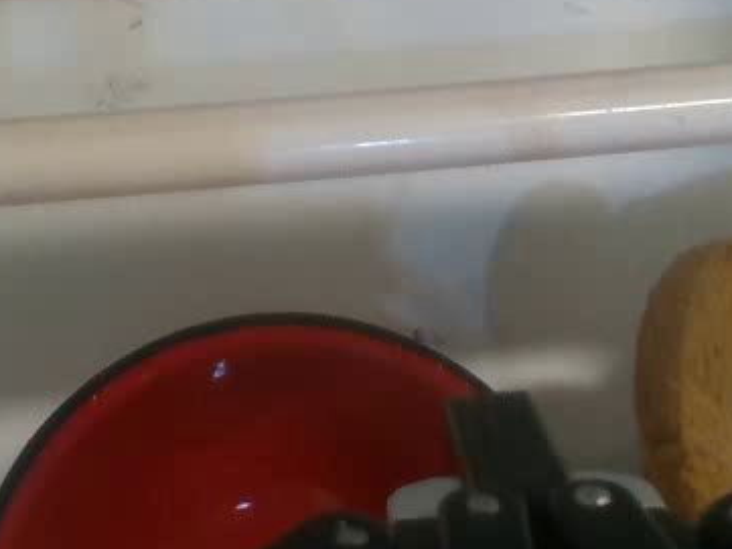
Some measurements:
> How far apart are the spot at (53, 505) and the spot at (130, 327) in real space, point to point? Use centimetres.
7.8 centimetres
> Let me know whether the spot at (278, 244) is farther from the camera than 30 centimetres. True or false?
true
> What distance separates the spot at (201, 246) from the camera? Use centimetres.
39.1 centimetres
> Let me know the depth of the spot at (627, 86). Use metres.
0.288 metres
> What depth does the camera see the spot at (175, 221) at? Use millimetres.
393 millimetres
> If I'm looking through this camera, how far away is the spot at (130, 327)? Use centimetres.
37.9 centimetres
